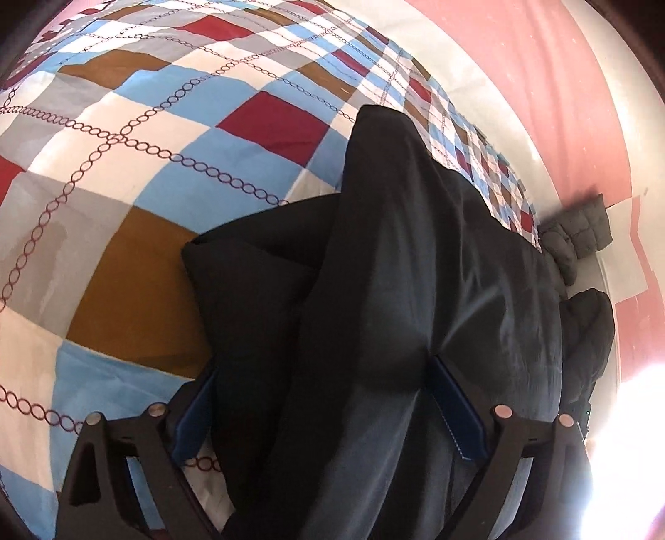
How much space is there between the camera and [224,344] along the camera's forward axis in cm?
9.7

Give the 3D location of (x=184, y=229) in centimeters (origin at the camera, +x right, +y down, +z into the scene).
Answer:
(-7.7, -2.9, 11.9)

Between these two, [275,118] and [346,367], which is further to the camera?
[275,118]

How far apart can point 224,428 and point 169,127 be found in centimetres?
18.1

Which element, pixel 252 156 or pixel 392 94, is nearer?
pixel 252 156

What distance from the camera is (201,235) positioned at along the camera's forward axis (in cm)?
12.0

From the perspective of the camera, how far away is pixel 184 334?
10.5 centimetres

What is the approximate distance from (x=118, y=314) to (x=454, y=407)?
0.486 ft

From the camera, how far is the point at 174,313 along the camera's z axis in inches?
4.14

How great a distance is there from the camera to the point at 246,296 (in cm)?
10.2

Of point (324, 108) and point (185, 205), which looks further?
point (324, 108)

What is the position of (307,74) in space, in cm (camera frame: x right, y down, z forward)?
(-2.6, -25.1, 23.0)

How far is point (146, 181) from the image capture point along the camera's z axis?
109 mm

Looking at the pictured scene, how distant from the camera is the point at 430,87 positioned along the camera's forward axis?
486 mm

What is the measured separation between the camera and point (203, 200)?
13.0 centimetres

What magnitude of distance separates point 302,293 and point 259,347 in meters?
0.029

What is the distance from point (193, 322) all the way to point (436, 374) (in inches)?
4.50
